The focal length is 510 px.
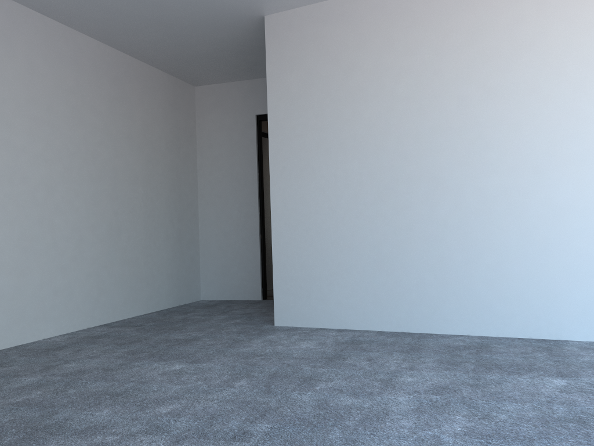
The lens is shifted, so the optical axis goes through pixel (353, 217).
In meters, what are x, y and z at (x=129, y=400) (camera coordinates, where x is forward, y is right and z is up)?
(2.29, -1.00, -0.82)

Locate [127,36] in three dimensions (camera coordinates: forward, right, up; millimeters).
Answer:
(4454, -1969, 1584)

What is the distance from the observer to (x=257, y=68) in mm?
5423

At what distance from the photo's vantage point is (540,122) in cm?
326

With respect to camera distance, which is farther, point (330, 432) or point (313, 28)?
point (313, 28)

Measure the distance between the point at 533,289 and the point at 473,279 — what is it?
0.39m

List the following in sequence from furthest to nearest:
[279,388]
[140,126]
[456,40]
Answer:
1. [140,126]
2. [456,40]
3. [279,388]

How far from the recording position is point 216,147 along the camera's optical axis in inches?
233

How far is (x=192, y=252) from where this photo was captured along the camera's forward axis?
5.80 m

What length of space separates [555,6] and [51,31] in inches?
148

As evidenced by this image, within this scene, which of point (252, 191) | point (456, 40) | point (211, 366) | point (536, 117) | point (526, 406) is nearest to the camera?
point (526, 406)

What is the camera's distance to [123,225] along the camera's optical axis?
15.6 ft

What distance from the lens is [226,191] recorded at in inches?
231

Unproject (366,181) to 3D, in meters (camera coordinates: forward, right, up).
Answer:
(3.76, 0.10, 0.27)

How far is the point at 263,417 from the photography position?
2.02 meters

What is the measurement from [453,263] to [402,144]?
36.0 inches

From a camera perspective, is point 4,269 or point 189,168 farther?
point 189,168

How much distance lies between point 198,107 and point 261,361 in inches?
155

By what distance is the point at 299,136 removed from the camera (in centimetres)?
399

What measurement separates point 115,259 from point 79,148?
1.02m

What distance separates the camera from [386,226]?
3.68 m

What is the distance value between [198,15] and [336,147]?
5.15 feet

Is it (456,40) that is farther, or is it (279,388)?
(456,40)
